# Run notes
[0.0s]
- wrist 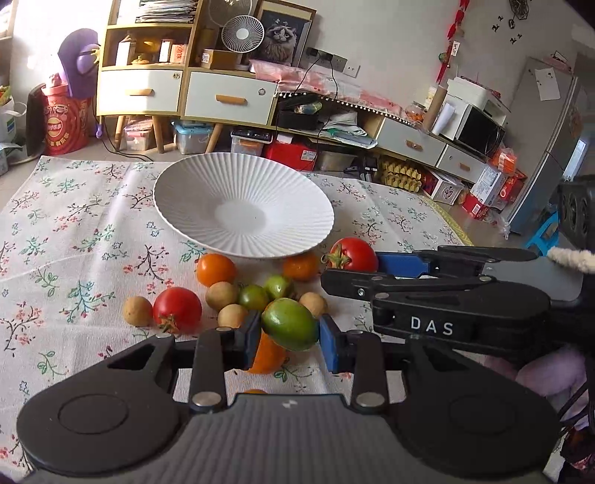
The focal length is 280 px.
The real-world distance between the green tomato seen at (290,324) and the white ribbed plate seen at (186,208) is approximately 20.4 cm.
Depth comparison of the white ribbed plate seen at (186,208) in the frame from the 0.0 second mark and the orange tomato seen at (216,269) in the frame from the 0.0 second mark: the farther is the white ribbed plate.
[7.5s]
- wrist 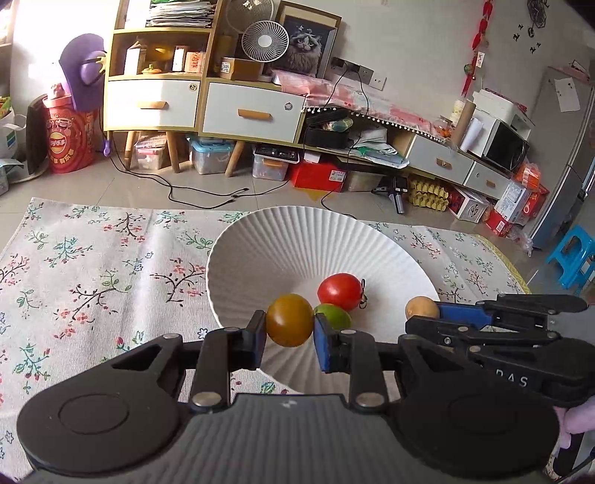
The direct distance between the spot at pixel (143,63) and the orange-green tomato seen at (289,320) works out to 108.6 cm.
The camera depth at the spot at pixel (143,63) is 73.3 cm.
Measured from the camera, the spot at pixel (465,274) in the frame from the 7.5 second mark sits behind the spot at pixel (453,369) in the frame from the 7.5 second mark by 28.2 cm.
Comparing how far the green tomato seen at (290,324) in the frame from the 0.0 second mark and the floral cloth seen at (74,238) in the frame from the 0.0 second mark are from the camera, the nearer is the green tomato.
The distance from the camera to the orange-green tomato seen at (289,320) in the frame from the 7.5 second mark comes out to 14.2 cm.
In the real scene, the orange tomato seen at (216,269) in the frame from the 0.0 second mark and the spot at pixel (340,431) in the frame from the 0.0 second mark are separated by 20.6 cm, point to point.
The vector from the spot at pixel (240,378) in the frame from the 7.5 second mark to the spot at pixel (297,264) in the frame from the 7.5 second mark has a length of 12.4 cm.
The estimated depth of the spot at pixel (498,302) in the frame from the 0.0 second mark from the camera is 9.7 cm.
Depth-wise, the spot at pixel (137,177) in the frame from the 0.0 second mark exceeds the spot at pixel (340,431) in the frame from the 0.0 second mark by 29.1 cm.
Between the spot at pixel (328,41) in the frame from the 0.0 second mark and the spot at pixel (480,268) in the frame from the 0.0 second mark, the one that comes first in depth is the spot at pixel (480,268) in the frame from the 0.0 second mark.
